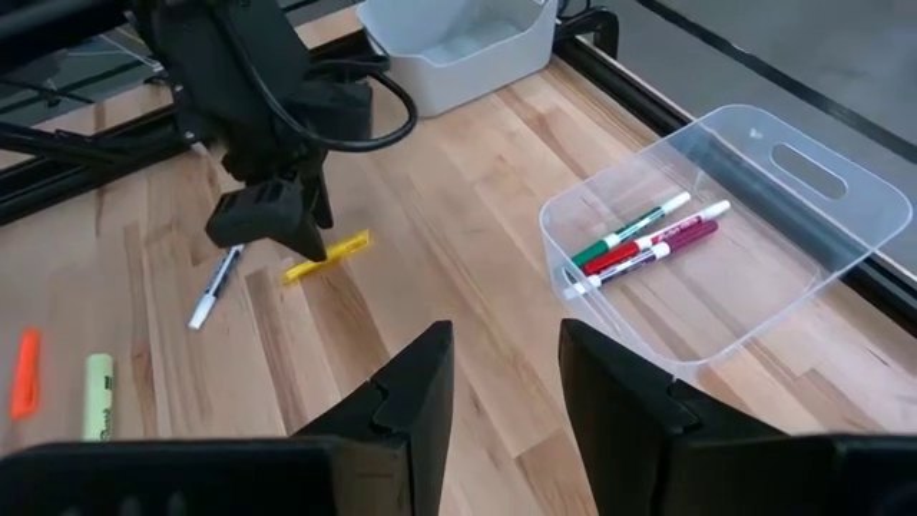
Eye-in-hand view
The horizontal offset in the image from the tool tip to the purple marker at 666,248 is 14.3 centimetres right.
With the gripper as reference, the green marker at 622,235 sits to the right.
The remaining forward travel before the fingers are even with the green marker at 622,235 is 25.9 centimetres.
Measured from the camera, the purple marker at 666,248 is 36.0 centimetres away.
